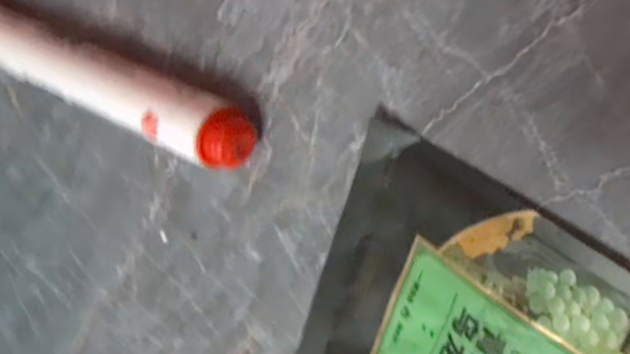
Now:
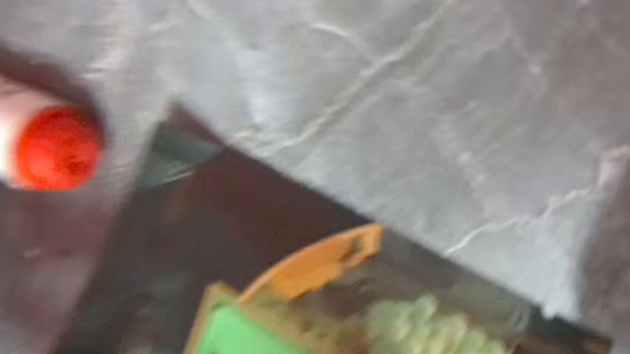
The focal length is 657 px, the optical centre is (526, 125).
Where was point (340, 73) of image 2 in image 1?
[458, 84]
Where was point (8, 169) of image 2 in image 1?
[193, 151]
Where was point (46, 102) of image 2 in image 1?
[220, 104]
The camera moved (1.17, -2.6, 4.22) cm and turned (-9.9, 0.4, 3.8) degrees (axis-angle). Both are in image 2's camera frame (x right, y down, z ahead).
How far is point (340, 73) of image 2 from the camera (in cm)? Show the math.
Match in image 1: (458, 84)
Lens distortion: small
Corrected for the turn = (458, 84) rotated by (9.9, -0.4, -3.8) degrees = (445, -27)
Shift in x = 445 - 340 = 105 px
Pixels from centre = 445 - 526 = -81 px
Depth = (focal length * move right - pixels from centre * move ahead) / shift = (657 * 1.17 - (-81) * 4.22) / 105 = (768.69 - (-341.82)) / 105 = 1110.51 / 105 = 10.6 cm
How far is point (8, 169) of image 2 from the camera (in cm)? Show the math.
Match in image 1: (193, 151)
Lens distortion: small
Corrected for the turn = (193, 151) rotated by (9.9, -0.4, -3.8) degrees = (184, 59)
Shift in x = 184 - 8 = 176 px
Pixels from centre = 184 - 526 = -342 px
Depth = (focal length * move right - pixels from centre * move ahead) / shift = (657 * 1.17 - (-342) * 4.22) / 176 = (768.69 - (-1443.24)) / 176 = 2211.93 / 176 = 12.6 cm
